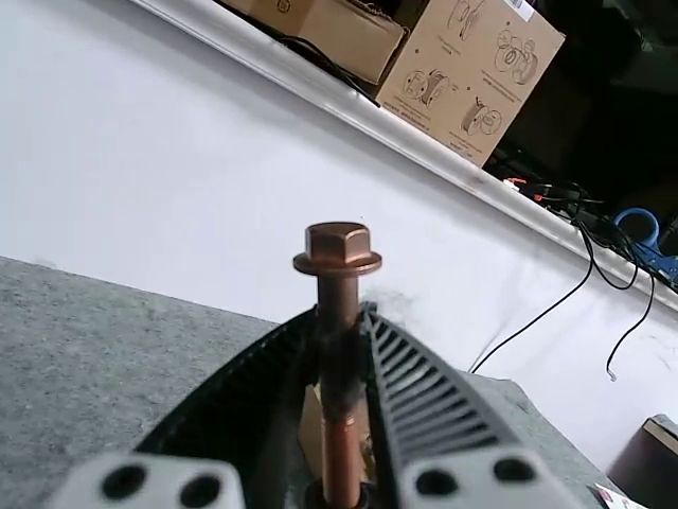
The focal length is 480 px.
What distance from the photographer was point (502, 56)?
0.537m

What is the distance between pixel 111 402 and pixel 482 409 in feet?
0.950

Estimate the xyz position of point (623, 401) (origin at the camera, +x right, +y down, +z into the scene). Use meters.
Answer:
(0.569, 0.286, 0.956)

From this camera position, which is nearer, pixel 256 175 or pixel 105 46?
pixel 105 46

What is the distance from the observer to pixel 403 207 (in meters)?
0.560

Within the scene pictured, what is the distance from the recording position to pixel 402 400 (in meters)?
0.098

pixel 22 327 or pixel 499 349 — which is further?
pixel 499 349

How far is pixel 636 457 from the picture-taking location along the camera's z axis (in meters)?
1.093

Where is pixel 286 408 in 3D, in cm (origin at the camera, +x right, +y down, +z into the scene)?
(-1.1, 3.2, 10.1)

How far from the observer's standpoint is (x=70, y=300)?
394 mm

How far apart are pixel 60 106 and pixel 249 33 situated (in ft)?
0.523

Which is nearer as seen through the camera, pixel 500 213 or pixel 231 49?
pixel 231 49

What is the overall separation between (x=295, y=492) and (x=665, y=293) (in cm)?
78.8

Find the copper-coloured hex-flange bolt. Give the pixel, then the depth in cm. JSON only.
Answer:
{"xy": [337, 258], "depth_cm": 12.2}

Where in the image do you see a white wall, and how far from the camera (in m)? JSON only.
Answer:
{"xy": [160, 139], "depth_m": 0.415}

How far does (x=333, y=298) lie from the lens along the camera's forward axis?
0.399 ft

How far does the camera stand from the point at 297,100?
1.487 ft

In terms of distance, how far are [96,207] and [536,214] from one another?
525 millimetres

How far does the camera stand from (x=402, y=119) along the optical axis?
1.639 ft
